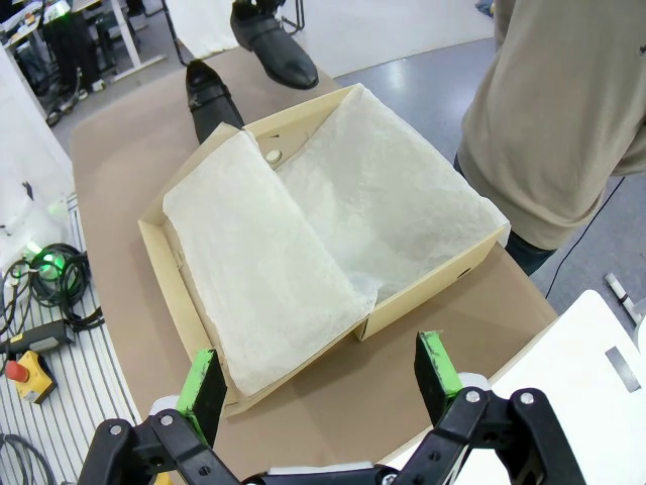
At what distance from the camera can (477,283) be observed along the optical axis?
0.480 metres

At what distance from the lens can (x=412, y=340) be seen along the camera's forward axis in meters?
0.458

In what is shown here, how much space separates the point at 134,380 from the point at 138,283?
166mm

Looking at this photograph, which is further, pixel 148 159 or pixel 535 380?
pixel 148 159

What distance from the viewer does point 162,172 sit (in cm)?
70.7

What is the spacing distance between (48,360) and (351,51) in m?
2.249

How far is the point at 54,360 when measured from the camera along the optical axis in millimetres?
611

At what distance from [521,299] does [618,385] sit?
7.56 inches

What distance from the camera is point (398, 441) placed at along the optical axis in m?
0.395

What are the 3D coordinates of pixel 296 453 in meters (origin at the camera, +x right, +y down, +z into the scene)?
(-0.026, 0.243, 0.406)

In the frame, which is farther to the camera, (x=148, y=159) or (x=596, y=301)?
(x=148, y=159)

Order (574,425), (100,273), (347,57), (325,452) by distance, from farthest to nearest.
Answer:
(347,57) → (100,273) → (325,452) → (574,425)

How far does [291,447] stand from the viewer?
411 millimetres

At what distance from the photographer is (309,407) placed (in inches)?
17.09

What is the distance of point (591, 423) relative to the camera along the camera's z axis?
0.937ft

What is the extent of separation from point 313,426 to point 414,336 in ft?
0.565

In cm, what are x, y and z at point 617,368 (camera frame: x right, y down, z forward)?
(33.1, 12.6, 29.5)

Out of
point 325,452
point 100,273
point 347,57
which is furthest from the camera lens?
point 347,57

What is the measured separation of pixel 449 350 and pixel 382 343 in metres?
0.089

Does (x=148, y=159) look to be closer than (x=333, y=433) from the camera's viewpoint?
No

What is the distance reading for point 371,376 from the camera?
0.442 meters

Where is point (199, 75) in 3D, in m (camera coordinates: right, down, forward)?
(-0.265, -0.401, 0.733)

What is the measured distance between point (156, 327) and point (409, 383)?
37.3 centimetres
